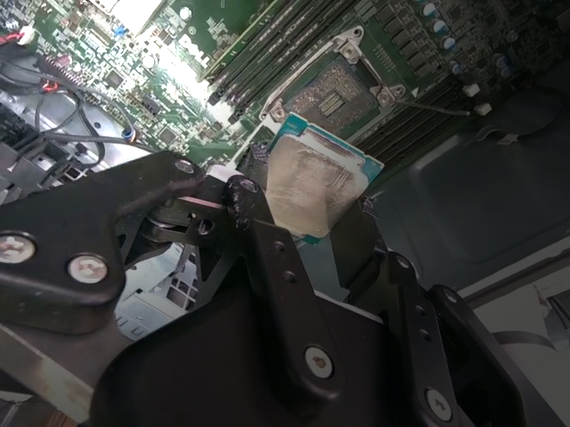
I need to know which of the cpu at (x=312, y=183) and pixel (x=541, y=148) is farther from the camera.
pixel (x=541, y=148)

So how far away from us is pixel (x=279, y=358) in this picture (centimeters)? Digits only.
6.1

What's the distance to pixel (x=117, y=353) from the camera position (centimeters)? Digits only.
5.9

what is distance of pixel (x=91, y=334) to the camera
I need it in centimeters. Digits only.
6.0

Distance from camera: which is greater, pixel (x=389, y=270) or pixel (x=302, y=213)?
pixel (x=302, y=213)

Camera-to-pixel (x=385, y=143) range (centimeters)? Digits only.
30.1

